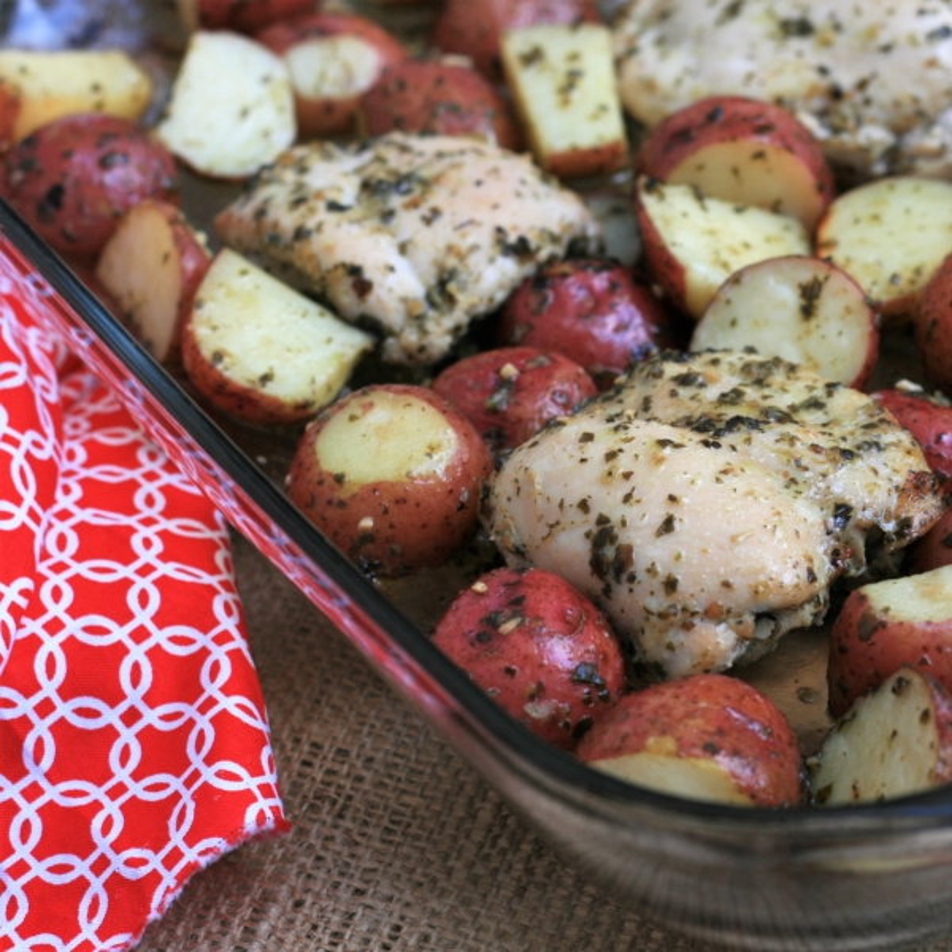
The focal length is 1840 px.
Does the roasted potato piece at pixel (x=391, y=476) surpass 10 cm in width? Return a boolean.
False
Does the herb-crusted chicken thigh at pixel (x=711, y=503) surpass 3.7 cm in width? Return a boolean.
True
Does the potato wedge at pixel (x=265, y=345) surpass 6 cm in width? Return a boolean.
False
